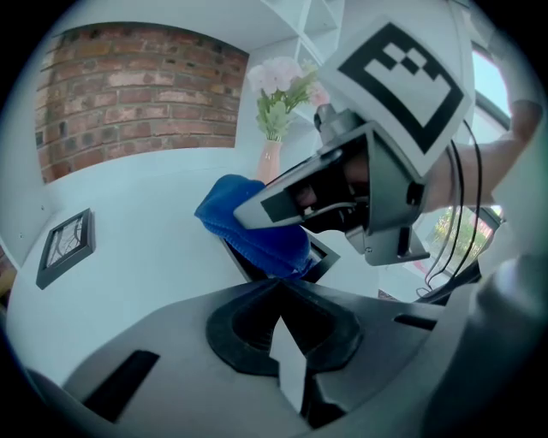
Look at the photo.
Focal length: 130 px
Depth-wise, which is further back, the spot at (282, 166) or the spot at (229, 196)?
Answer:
the spot at (282, 166)
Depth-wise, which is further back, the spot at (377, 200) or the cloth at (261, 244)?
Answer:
the cloth at (261, 244)
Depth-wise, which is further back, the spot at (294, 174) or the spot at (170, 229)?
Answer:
the spot at (170, 229)
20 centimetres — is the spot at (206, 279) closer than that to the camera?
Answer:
yes
